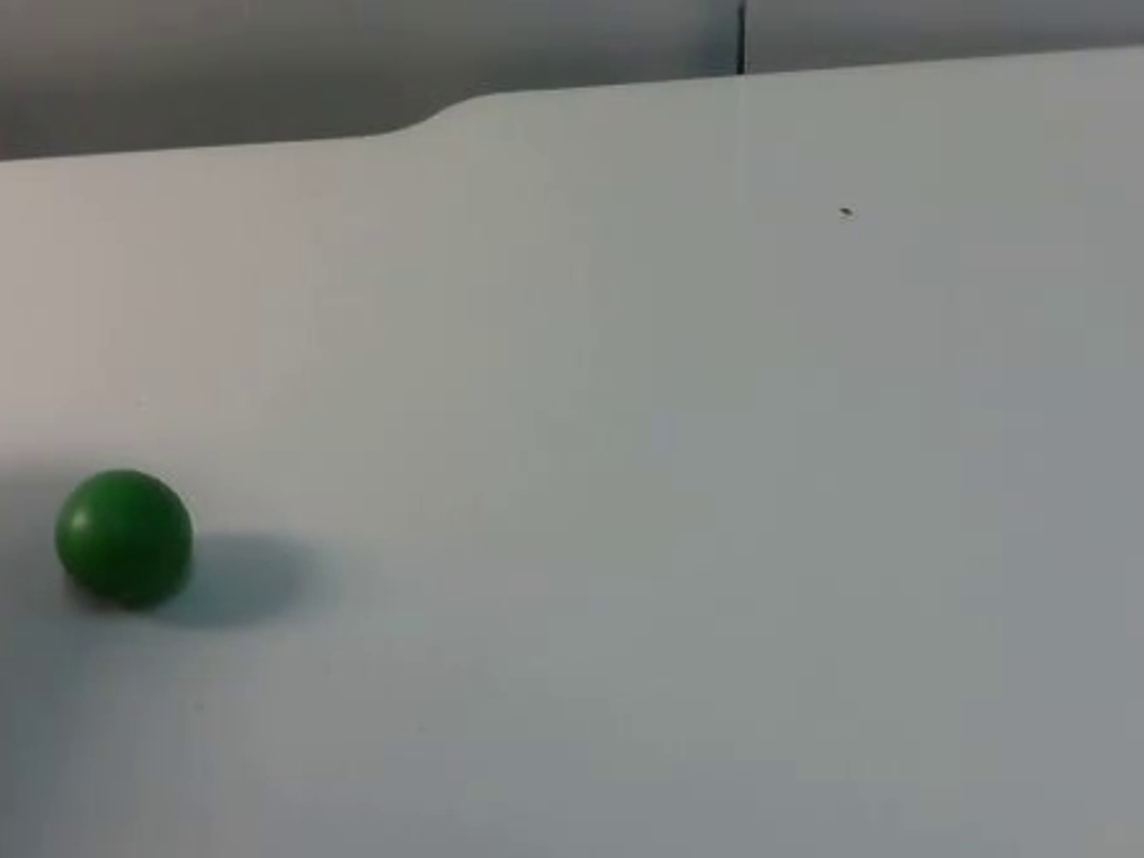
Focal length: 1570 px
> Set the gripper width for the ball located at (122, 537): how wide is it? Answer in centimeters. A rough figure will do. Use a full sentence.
The physical width of the ball located at (122, 537) comes out to 4 cm.
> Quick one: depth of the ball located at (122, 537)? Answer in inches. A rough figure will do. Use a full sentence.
From the viewpoint of this photo, the ball located at (122, 537) is 20 in away.
